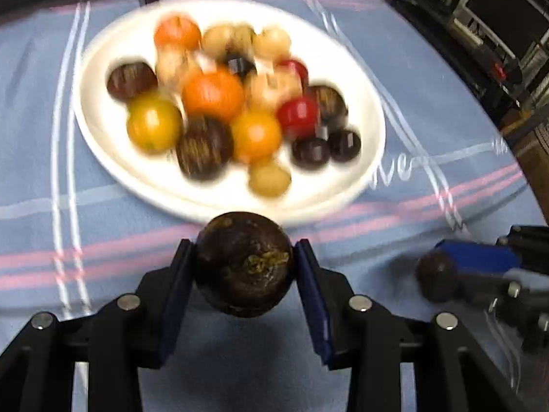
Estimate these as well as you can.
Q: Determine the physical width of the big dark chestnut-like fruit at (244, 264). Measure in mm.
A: 39 mm
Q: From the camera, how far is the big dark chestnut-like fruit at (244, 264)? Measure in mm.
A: 107 mm
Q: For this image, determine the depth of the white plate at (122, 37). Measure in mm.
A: 238 mm
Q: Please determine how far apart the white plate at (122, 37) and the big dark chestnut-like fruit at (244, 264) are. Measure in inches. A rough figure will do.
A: 9 in
